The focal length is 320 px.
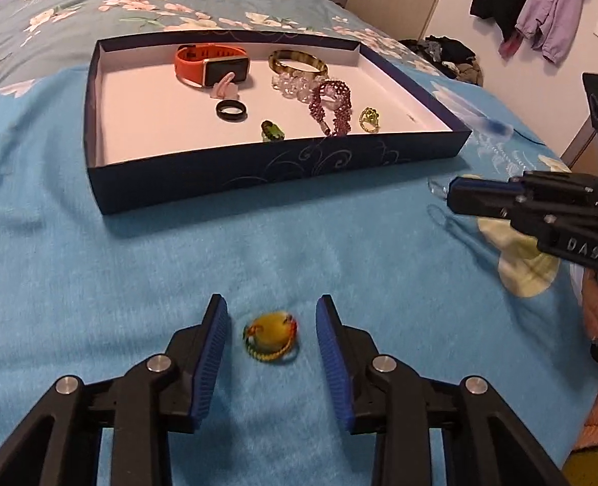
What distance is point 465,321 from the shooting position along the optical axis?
0.16 m

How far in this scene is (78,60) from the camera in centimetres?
30.9

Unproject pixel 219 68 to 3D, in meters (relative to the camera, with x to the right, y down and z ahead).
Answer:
(-0.060, -0.137, 0.215)

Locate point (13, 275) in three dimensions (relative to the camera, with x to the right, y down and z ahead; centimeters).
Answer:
(-13.2, 1.8, 10.1)

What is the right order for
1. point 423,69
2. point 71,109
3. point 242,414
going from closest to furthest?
point 242,414, point 71,109, point 423,69

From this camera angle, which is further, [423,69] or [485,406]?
[423,69]

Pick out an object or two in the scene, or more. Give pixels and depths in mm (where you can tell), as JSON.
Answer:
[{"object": "orange watch", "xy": [211, 65], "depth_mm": 208}, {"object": "purple bead bracelet", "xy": [331, 106]}, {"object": "dark blue tray", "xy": [278, 175], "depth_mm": 176}, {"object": "yellow-green beaded ring", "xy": [271, 337]}, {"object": "black ring", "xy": [231, 111]}, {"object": "floral duvet", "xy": [145, 14], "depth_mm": 408}]

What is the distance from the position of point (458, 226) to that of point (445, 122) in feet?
0.41

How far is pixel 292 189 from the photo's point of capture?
182 mm

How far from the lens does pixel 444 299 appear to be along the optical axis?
0.17 metres

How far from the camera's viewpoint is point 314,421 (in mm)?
110

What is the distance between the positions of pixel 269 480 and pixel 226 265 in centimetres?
9.6

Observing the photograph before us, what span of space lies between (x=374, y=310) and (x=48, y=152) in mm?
211

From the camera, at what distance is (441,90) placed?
1.262 feet

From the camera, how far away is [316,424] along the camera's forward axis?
0.11m

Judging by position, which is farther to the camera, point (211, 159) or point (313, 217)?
point (313, 217)

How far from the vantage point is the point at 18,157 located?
13.4 centimetres

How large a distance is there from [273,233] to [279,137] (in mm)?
72
